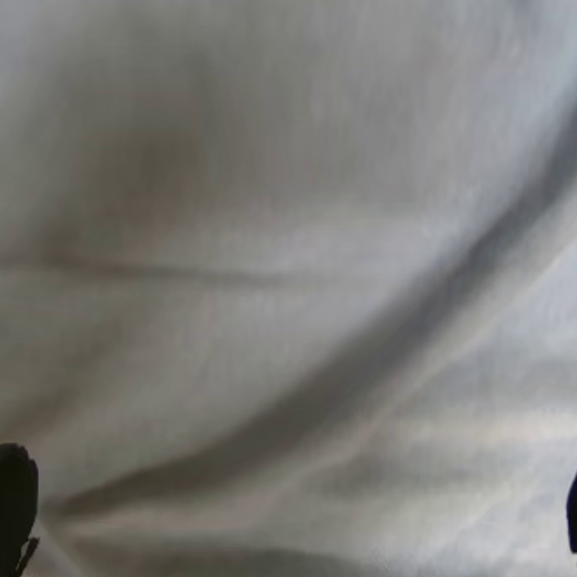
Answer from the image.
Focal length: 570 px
### how far forward along the gripper's pointing direction is the T-shirt located at 358,237 relative to the finger tips
~0.066 meters

### Where do I need to move, side to side and up and down, to be pointing at the T-shirt located at 358,237?
0.014 meters to the right / 0.016 meters up

